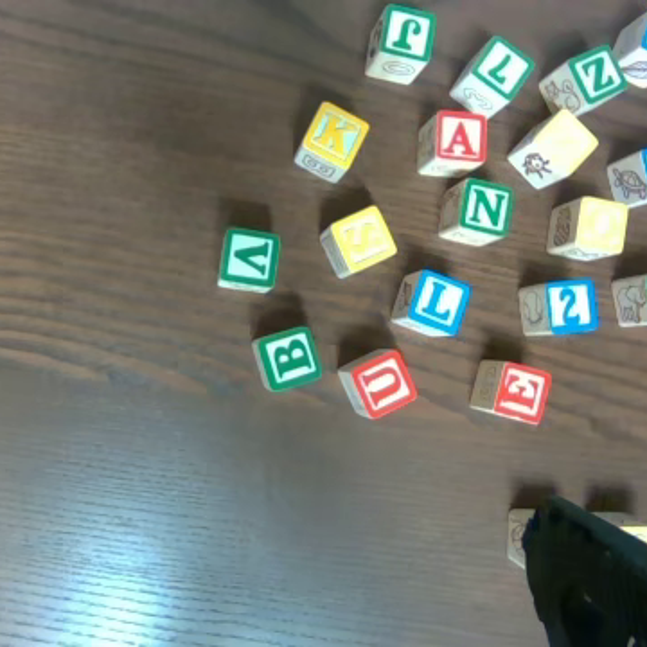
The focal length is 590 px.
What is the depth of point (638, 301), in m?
0.348
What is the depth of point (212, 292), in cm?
34.9
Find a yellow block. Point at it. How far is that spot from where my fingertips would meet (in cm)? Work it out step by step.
Where the fingertips would meet: pixel (233, 531), depth ≈ 9.5 cm
Yellow block: pixel (336, 132), depth ≈ 32.9 cm
Forward = object depth − fingertip depth = 32.9 − 9.5 = 23.4 cm
Right of the fingertips ≈ 5.6 cm
Down from the fingertips ≈ -14.2 cm
Straight-line distance = √(forward² + right² + down²) = √(23.4² + 5.6² + (-14.2)²) = 27.9 cm
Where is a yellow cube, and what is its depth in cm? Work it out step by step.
Position in the image: (356, 239)
Edge pixels: (346, 219), (369, 267)
Span in the image = √((369 − 346)² + (267 − 219)²) = 53 px
Physical span ≈ 3.0 cm
Depth = focal length × physical span / span in the image = 590 × 3.0 / 53 = 33.4 cm
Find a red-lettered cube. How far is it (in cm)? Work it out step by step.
Position in the image: (376, 380)
Edge pixels: (349, 399), (407, 370)
Span in the image = √((407 − 349)² + (399 − 370)²) = 65 px
Physical span ≈ 3.6 cm
Depth = focal length × physical span / span in the image = 590 × 3.6 / 65 = 32.7 cm
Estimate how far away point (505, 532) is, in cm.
35.7
